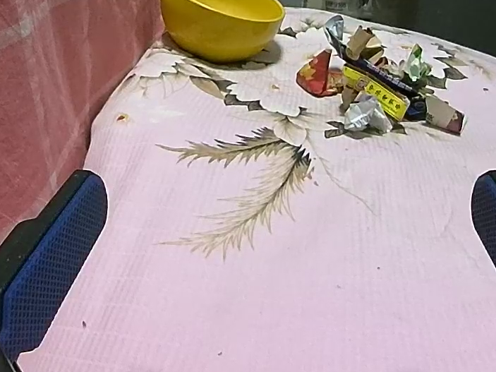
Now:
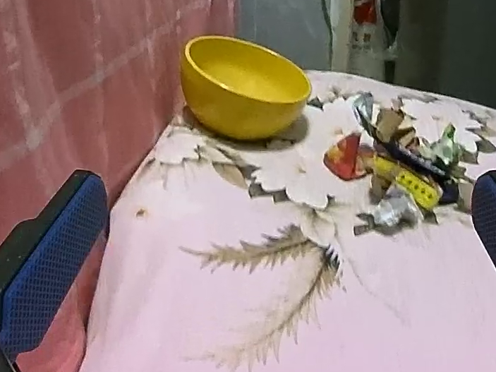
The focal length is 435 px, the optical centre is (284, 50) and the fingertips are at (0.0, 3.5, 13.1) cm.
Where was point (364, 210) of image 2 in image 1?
[334, 119]
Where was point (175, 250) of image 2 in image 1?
[153, 147]
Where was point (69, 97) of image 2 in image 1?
[57, 2]
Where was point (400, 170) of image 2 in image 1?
[369, 81]
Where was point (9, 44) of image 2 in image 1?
out of view
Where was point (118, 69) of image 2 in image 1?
out of view
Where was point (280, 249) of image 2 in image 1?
[254, 147]
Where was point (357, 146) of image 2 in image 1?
[328, 64]
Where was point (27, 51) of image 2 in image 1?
out of view
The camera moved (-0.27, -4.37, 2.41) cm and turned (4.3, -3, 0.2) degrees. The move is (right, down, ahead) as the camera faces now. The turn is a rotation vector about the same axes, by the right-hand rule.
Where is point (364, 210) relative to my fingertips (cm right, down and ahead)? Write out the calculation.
In image 1: (334, 119)
Lens distortion: too large to triangulate
Depth ≈ 33.2 cm
Right of the camera ≈ 6.5 cm
Down from the camera ≈ 13.0 cm
Offset = (right, down, depth) - fingertips = (6.5, 13.0, 33.2) - (0.0, 3.5, 13.1) = (6.5, 9.5, 20.1) cm
Between the fingers? no
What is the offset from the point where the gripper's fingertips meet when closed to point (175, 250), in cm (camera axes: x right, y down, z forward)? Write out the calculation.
In image 1: (153, 147)
Lens distortion: too large to triangulate
Depth ≈ 26.4 cm
Right of the camera ≈ -7.4 cm
Down from the camera ≈ 13.5 cm
Offset = (right, down, depth) - fingertips = (-7.4, 13.5, 26.4) - (0.0, 3.5, 13.1) = (-7.4, 10.0, 13.3) cm
Between the fingers? no
